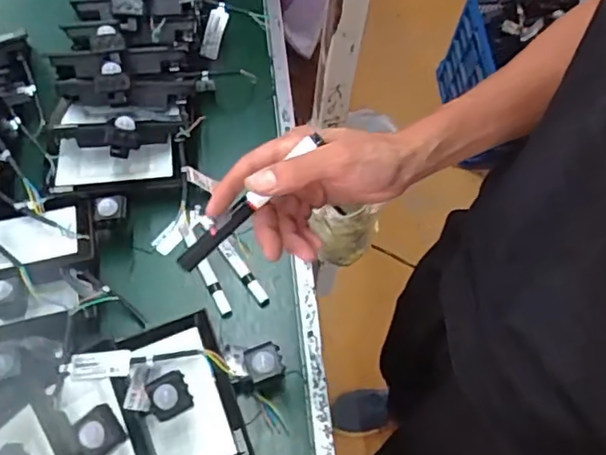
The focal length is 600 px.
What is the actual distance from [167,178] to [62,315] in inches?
8.76

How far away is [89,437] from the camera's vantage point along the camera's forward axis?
543 millimetres

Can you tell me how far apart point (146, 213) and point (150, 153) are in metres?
0.08

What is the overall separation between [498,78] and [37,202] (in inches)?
22.01

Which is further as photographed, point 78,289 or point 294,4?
point 294,4

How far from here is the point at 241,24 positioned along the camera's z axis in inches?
36.49

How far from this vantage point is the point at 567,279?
1.260ft

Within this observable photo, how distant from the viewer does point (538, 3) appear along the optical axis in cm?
171.6

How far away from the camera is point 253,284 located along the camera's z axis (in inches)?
29.86

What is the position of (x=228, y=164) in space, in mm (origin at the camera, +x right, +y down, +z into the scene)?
(-114, -97, 921)

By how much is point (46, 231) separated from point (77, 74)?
0.22m

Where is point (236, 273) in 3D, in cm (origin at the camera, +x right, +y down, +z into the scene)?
(-8.4, 5.9, 76.0)

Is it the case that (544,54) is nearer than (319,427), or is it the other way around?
(544,54)

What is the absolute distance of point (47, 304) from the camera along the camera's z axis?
0.68 m

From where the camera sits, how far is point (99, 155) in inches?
31.77

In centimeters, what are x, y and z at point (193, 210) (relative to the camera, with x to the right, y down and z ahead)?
(-15.0, -2.4, 81.9)

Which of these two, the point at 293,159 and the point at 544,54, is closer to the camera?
the point at 293,159

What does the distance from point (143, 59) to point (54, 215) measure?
0.24 m

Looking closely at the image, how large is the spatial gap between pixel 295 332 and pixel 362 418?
0.74 meters

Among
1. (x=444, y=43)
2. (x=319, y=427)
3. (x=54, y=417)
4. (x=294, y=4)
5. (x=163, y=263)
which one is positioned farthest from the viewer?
(x=444, y=43)

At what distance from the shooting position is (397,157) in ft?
1.43

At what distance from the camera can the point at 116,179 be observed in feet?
2.62

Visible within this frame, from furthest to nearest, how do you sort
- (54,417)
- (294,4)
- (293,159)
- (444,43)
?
(444,43) → (294,4) → (54,417) → (293,159)
